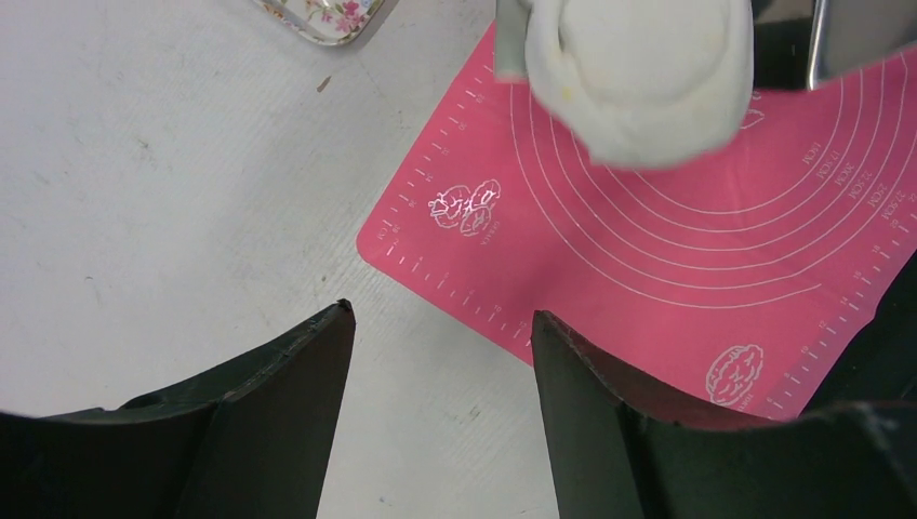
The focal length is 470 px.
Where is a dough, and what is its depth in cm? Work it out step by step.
Pixel: (638, 76)
Edges: (530, 84), (752, 84)
Apparent span = 752 - 530 = 222 px
True span ≈ 8.1 cm
Distance from the camera = focal length · true span / apparent span = 470 · 8.1 / 222 = 17.1 cm
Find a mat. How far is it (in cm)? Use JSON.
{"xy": [649, 258], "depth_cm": 29.4}
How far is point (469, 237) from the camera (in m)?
0.297
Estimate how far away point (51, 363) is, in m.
0.312
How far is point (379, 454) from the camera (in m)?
0.309
